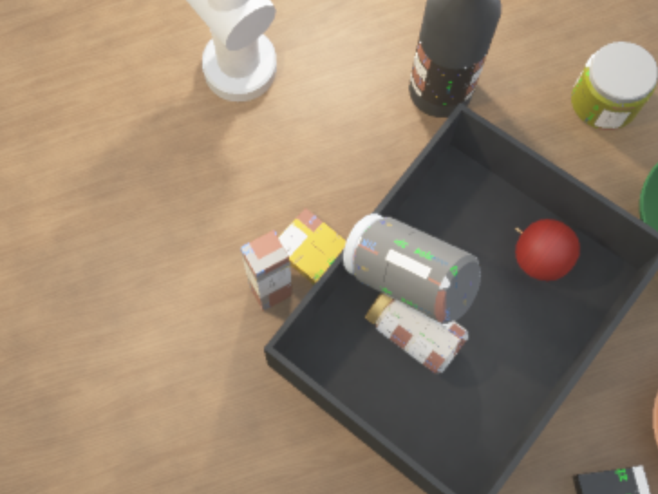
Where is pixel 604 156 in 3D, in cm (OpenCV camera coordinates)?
(36.4, -12.4, 143.9)

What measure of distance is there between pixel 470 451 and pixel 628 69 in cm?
52.1

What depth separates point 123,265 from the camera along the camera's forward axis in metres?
1.38

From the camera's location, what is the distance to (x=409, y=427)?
1332 millimetres

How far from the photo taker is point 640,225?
4.222 ft

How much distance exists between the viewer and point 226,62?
1.38m

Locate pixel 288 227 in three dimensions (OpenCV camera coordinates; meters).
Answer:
(-0.055, -0.027, 1.375)

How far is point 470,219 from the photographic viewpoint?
55.43 inches

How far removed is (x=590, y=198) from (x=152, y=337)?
579 millimetres

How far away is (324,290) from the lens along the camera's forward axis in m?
1.30

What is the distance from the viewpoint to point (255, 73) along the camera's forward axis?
1428 millimetres

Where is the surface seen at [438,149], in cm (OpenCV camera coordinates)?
(14.1, -12.9, 137.0)

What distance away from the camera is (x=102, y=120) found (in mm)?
1442

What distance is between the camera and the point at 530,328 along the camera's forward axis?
1.37 metres
